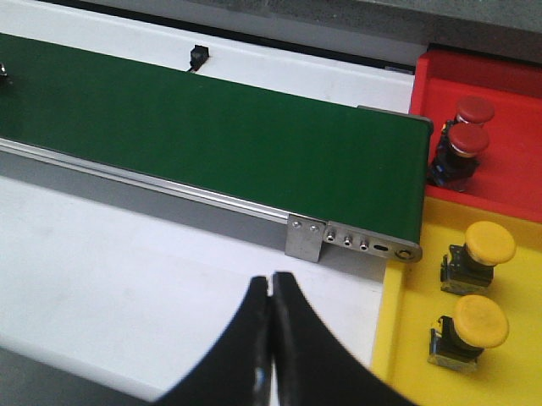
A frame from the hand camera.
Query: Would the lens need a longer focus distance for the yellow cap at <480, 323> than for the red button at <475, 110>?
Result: no
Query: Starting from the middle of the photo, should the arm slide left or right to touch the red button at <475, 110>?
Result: right
